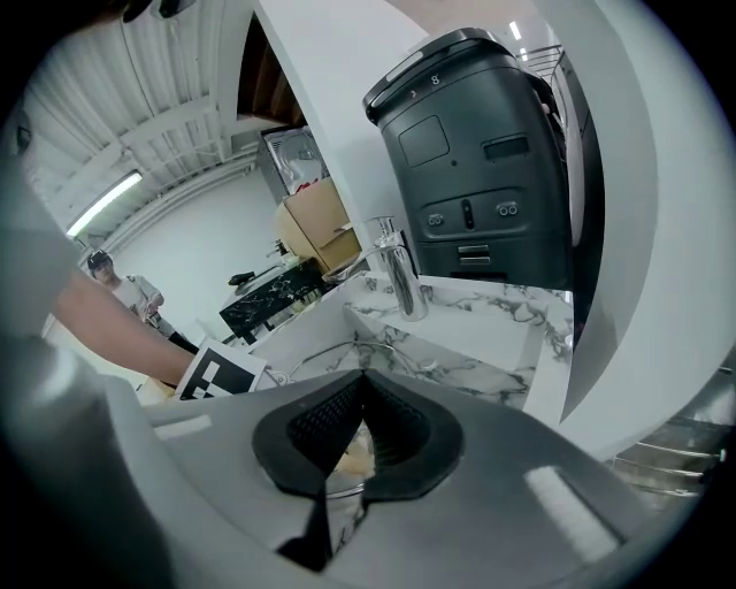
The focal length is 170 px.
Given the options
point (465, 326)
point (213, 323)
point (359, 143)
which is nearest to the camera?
point (465, 326)

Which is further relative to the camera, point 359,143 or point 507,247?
point 359,143

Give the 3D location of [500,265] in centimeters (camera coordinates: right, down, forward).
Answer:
(41.3, -7.2, 45.5)

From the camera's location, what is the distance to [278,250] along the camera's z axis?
3.635 ft

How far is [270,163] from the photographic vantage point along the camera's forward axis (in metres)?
1.221

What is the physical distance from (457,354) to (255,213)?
3422 millimetres

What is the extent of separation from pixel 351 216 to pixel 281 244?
24.20 inches

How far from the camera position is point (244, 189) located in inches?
94.15

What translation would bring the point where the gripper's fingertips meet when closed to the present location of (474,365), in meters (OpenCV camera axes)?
(0.141, 0.042, 0.079)

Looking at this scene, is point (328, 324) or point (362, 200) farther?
point (362, 200)

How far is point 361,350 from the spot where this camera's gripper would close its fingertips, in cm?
36.4

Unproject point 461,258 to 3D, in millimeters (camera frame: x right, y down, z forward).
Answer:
(325, -104, 547)

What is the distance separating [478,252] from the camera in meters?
0.489

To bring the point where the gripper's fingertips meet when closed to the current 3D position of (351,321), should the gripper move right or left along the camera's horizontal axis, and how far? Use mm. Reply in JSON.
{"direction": "left", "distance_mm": 34}

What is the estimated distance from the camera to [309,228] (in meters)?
0.708

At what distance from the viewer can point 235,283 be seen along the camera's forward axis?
1.268 metres

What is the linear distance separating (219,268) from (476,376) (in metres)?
3.437

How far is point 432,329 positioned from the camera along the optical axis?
0.252 meters

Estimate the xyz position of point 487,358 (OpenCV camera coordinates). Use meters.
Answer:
(0.142, 0.082, 0.173)

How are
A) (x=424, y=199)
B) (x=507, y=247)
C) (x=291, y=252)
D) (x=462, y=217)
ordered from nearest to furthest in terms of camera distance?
(x=507, y=247)
(x=462, y=217)
(x=424, y=199)
(x=291, y=252)

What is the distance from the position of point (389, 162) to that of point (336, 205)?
0.354 meters

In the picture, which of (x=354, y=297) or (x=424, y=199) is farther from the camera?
(x=424, y=199)

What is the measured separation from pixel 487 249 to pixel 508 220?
11.0cm

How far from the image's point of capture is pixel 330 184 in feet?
2.364

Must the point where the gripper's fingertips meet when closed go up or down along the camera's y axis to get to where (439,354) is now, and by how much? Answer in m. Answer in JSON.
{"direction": "down", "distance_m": 0.043}

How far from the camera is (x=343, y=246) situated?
2.681ft

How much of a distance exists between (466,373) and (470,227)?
1.446 ft
